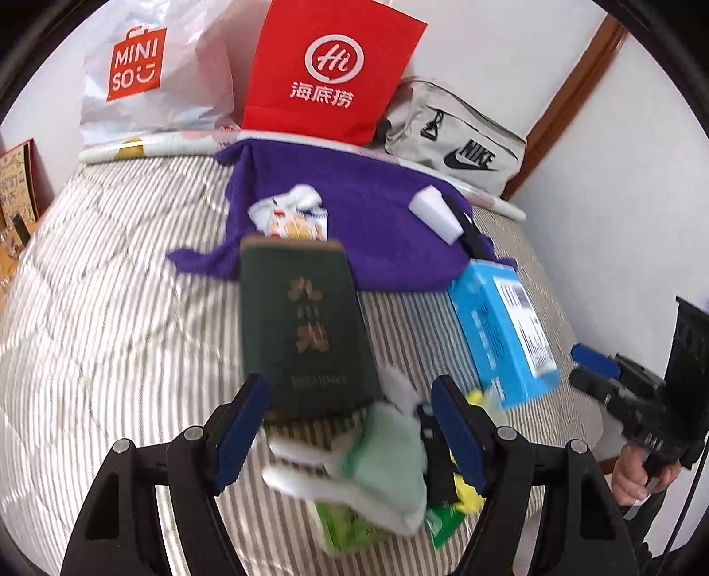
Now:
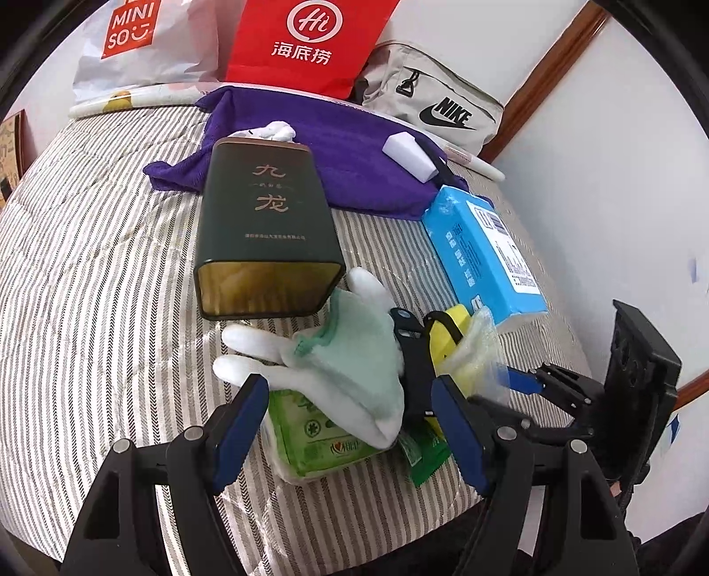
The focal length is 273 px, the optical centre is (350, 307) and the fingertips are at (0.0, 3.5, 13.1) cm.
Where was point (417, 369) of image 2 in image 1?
[439, 465]
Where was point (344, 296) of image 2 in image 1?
[377, 410]
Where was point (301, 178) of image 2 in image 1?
[337, 294]
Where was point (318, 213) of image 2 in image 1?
[357, 348]
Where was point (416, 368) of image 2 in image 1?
[438, 465]
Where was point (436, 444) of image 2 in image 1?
[453, 513]
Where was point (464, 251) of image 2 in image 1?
[488, 333]
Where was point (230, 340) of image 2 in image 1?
[278, 454]
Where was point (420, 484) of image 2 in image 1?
[440, 545]
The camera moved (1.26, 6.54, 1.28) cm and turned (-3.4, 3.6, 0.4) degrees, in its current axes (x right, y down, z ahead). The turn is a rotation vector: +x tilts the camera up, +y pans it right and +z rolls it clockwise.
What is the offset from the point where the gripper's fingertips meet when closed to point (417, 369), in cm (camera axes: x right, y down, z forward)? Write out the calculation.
Match in image 1: (439, 465)
Lens distortion: too large to triangulate
Depth ≈ 16.3 cm
Right of the camera ≈ 4.2 cm
Down from the camera ≈ 3.8 cm
Offset = (right, down, depth) − fingertips = (4.2, 3.8, 16.3) − (0.0, 3.5, 13.1) = (4.2, 0.3, 3.2) cm
Between the fingers? no
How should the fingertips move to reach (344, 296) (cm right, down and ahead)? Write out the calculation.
Match in image 1: (377, 410)
Lens distortion: too large to triangulate
Depth ≈ 16.5 cm
Right of the camera = (x − centre x) × depth ÷ focal length = (344 − 350) × 16.5 ÷ 273 = -0.4 cm
Down from the camera = (y − centre y) × depth ÷ focal length = (296 − 307) × 16.5 ÷ 273 = -0.7 cm
Offset = (right, down, depth) − fingertips = (-0.4, -0.7, 16.5) − (0.0, 3.5, 13.1) = (-0.4, -4.2, 3.4) cm
Between the fingers? no
